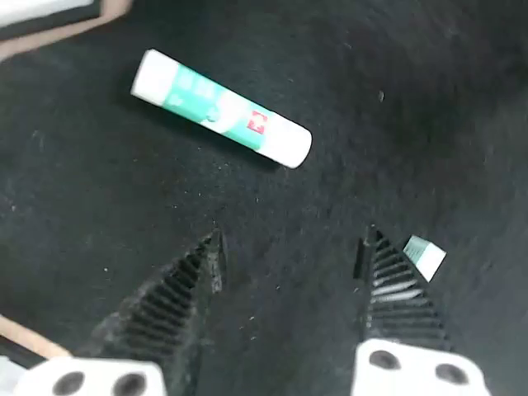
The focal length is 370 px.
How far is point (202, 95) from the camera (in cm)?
15.2
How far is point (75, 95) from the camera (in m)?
0.154
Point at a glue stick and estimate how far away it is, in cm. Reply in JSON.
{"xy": [167, 84], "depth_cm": 14.6}
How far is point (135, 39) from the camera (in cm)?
15.6
